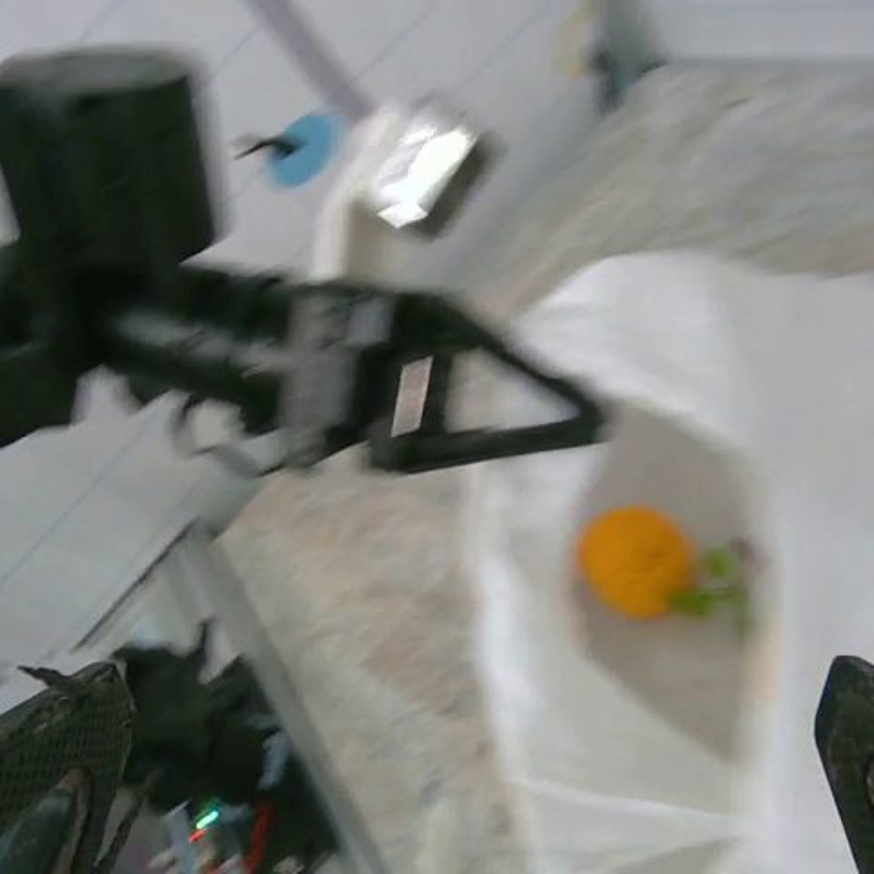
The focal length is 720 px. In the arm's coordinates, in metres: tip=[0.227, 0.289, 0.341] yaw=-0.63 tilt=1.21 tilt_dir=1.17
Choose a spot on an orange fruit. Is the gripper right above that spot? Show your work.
Orange fruit: pixel (638, 559)
Going straight down, the gripper lands: below the picture
Offset right in the picture ≈ -0.058 m
Offset up in the picture ≈ 0.177 m
Picture right, in the arm's axes = (cos(yaw), sin(yaw)) = (cos(-0.63), sin(-0.63)) = (0.808, -0.589)
Picture up, in the arm's axes = (-sin(yaw), cos(yaw)) = (0.589, 0.808)
Move = offset right × picture right + offset up × picture up = -0.058 × (0.808, -0.589) + 0.177 × (0.589, 0.808) = (0.057, 0.177) m
Goal = tip + move = (0.227, 0.289) + (0.057, 0.177) = (0.284, 0.466) m
Distance to move = √(0.057² + 0.177²) = 0.186 m
Lined up (within 0.02 m)? 0.186 ≥ 0.02, so no
